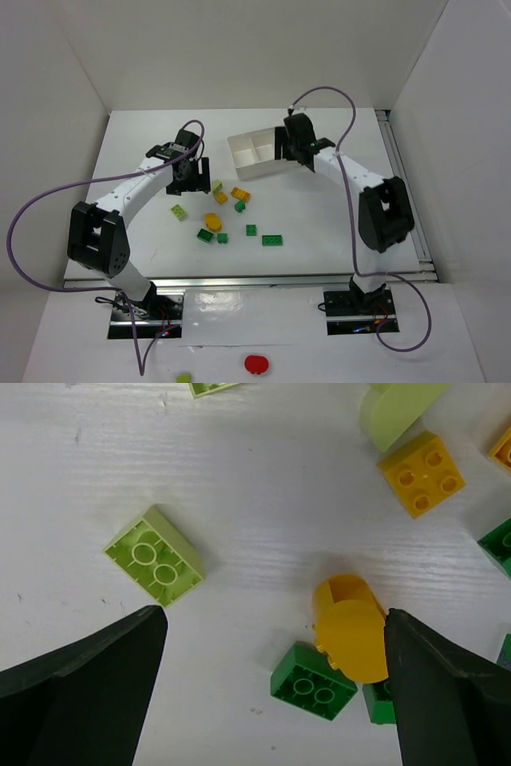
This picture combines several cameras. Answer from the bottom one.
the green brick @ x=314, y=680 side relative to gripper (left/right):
right
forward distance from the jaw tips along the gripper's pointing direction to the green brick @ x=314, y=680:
1.4 inches
